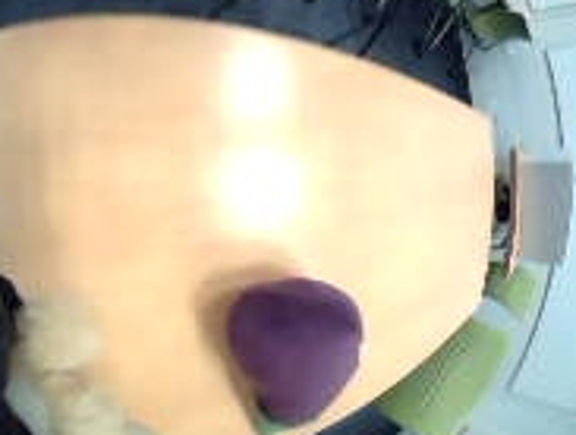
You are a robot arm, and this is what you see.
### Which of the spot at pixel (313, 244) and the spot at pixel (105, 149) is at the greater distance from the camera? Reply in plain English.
Of the spot at pixel (313, 244) and the spot at pixel (105, 149), the one with the larger depth is the spot at pixel (313, 244).

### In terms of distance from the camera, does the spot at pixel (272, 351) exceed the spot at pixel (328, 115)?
no

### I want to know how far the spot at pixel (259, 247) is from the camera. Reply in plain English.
Looking through the camera, the spot at pixel (259, 247) is about 164 millimeters away.

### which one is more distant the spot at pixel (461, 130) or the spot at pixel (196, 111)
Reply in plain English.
Comparing the spot at pixel (196, 111) and the spot at pixel (461, 130), the more distant object is the spot at pixel (461, 130).

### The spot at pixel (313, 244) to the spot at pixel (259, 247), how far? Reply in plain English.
A straight line from the spot at pixel (313, 244) to the spot at pixel (259, 247) would be 46 millimeters long.

